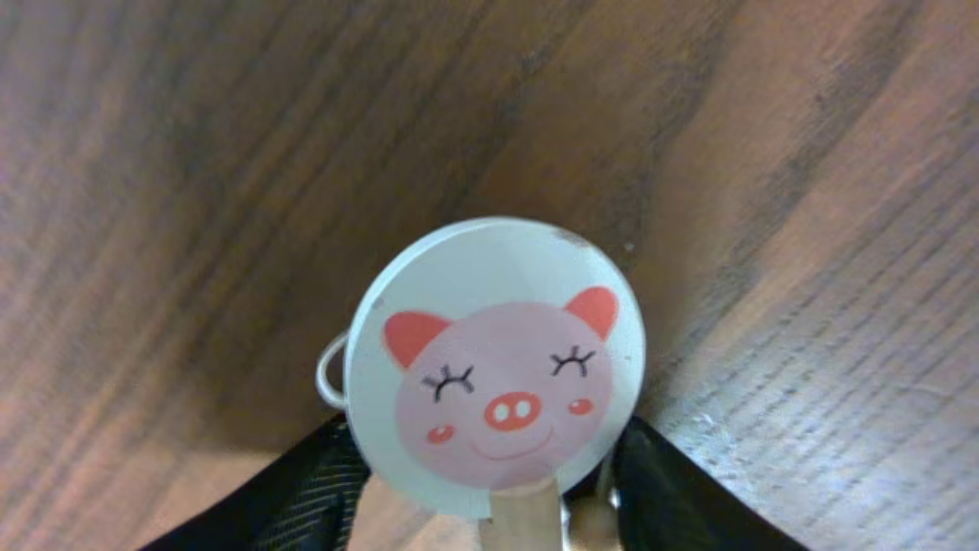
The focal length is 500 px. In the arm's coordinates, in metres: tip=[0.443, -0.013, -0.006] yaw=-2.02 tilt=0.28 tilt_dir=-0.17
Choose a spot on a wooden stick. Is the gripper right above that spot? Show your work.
Wooden stick: pixel (522, 528)
Where the gripper would land: (484, 455)
Offset right in the image ≈ 0.008 m
Offset up in the image ≈ -0.007 m
Image right, in the arm's axes = (cos(yaw), sin(yaw)) = (cos(-2.02), sin(-2.02)) = (-0.434, -0.901)
Image up, in the arm's axes = (-sin(yaw), cos(yaw)) = (0.901, -0.434)
Move = offset right * image right + offset up * image up = 0.008 * (-0.434, -0.901) + (-0.007) * (0.901, -0.434) = (-0.010, -0.004) m
Goal = tip + move = (0.443, -0.013) + (-0.010, -0.004) = (0.433, -0.017) m
Length of the move = sqrt((-0.010)^2 + (-0.004)^2) = 0.011 m
Lined up (within 0.02 m)? 0.011 < 0.02, so yes
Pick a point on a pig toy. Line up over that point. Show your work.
Pig toy: pixel (505, 392)
Where the gripper would land: (484, 455)
Offset right in the image ≈ 0.005 m
Offset up in the image ≈ 0.018 m
Image right, in the arm's axes = (cos(yaw), sin(yaw)) = (cos(-2.02), sin(-2.02)) = (-0.434, -0.901)
Image up, in the arm's axes = (-sin(yaw), cos(yaw)) = (0.901, -0.434)
Move = offset right * image right + offset up * image up = 0.005 * (-0.434, -0.901) + 0.018 * (0.901, -0.434) = (0.014, -0.012) m
Goal = tip + move = (0.443, -0.013) + (0.014, -0.012) = (0.457, -0.025) m
Length of the move = sqrt(0.014^2 + (-0.012)^2) = 0.018 m
Lined up before moving (within 0.02 m)? 0.018 < 0.02, so yes
